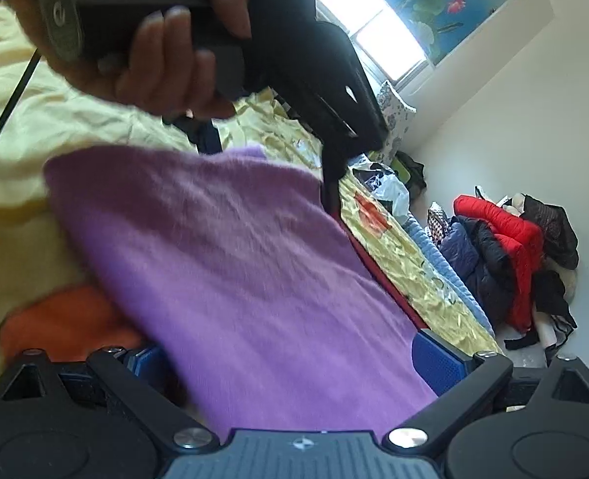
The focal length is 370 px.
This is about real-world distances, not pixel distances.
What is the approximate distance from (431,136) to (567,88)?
4.001 feet

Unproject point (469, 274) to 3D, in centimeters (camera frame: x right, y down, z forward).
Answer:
(73.5, 14.3, 141.7)

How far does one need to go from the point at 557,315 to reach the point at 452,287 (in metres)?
1.169

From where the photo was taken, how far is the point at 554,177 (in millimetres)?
1928

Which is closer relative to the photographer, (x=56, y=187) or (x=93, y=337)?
(x=93, y=337)

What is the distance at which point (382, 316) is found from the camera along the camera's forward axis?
29.7 centimetres

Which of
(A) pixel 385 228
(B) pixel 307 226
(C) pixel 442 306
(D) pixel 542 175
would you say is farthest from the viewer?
(D) pixel 542 175

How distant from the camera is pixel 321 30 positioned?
0.603 ft

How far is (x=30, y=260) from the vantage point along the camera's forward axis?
113 mm

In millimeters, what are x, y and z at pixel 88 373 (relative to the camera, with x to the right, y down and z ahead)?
(-52, 33, 78)

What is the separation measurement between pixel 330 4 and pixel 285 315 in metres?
2.239

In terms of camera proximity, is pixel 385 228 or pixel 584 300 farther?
pixel 584 300

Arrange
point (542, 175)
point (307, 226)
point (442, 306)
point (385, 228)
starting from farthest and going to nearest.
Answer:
1. point (542, 175)
2. point (385, 228)
3. point (442, 306)
4. point (307, 226)

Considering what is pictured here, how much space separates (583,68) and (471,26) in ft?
3.107

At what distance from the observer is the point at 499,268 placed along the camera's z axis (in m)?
1.355

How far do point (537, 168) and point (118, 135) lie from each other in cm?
254.6

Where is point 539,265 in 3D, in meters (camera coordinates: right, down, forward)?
(1.142, 0.117, 1.438)

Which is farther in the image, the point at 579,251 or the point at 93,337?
the point at 579,251

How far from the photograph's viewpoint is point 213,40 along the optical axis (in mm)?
154

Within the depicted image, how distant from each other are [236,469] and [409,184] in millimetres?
2575

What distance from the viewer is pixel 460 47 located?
2259 millimetres

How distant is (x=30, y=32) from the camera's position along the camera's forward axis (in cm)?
10.8

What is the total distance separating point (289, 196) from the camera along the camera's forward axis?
11.80 inches
